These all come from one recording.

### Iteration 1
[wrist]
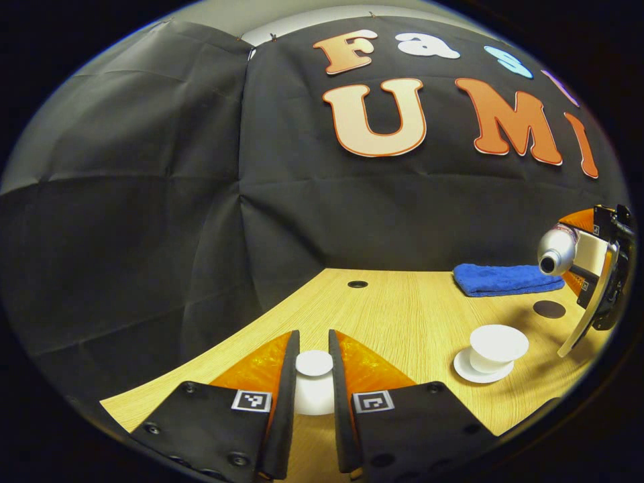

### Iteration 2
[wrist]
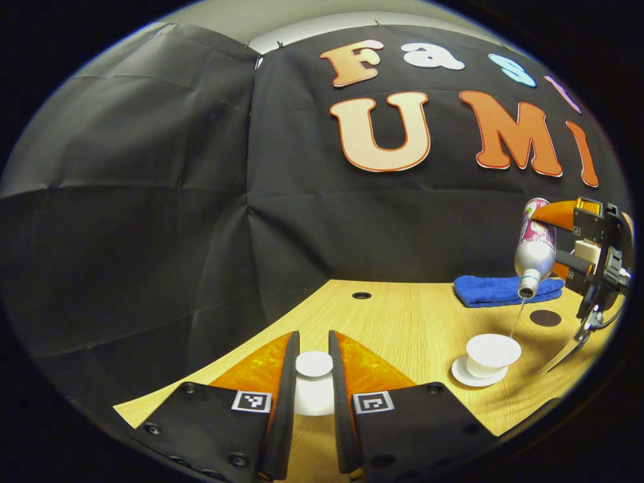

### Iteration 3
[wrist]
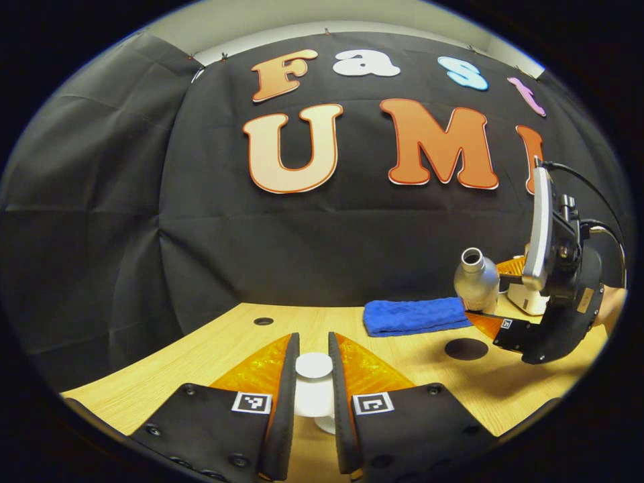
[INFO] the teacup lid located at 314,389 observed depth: 0.080 m.
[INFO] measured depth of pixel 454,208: 0.536 m.
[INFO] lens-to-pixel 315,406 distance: 0.068 m.
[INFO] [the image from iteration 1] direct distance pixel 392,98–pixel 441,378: 0.767 m.
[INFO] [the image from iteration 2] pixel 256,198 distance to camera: 0.741 m.
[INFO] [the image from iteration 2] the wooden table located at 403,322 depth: 0.408 m.
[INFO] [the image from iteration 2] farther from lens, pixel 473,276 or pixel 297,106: Pixel 297,106.
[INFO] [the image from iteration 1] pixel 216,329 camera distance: 0.549 m.
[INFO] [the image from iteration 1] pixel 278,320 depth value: 0.378 m.
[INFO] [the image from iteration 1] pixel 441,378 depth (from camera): 0.183 m.
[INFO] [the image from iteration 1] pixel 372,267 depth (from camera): 0.691 m.
